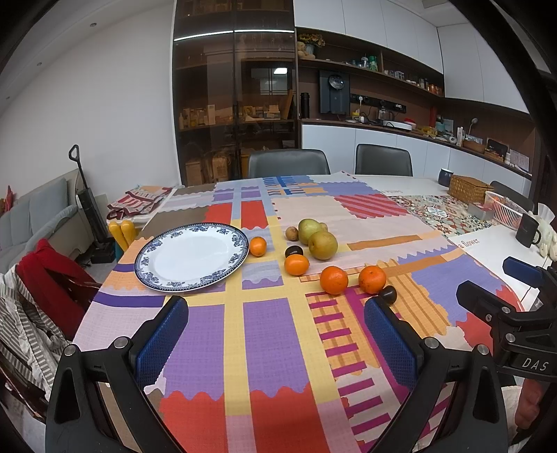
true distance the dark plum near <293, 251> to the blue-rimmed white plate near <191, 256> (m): 0.183
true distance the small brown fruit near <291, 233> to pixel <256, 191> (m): 0.331
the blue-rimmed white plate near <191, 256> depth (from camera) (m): 0.366
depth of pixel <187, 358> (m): 0.197
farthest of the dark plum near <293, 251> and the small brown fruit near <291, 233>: small brown fruit
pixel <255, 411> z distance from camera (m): 0.149
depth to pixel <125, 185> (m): 1.531
